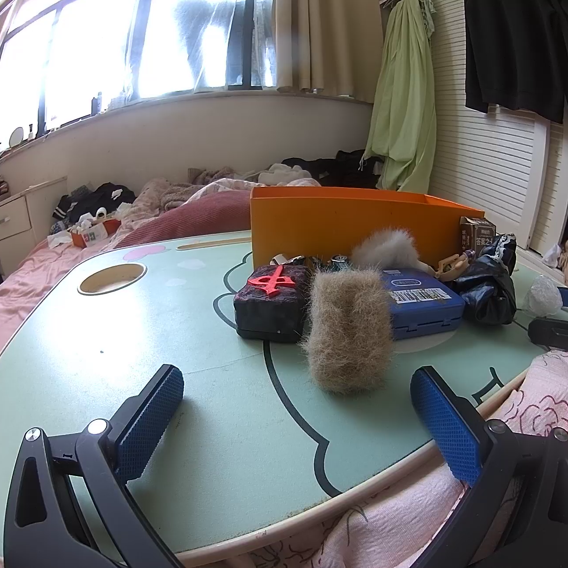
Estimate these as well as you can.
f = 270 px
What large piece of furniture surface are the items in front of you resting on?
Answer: A pale green tabletop
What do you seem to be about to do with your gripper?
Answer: Pick up the tan furry object
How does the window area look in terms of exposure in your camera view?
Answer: The window is very bright and overexposed, with most of the outside washed out.
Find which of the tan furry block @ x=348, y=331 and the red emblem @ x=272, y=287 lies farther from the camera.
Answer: The red emblem
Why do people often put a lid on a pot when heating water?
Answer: A lid traps heat and steam, so the water boils faster.
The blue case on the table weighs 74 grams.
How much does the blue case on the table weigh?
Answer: The blue case weighs 74 grams.
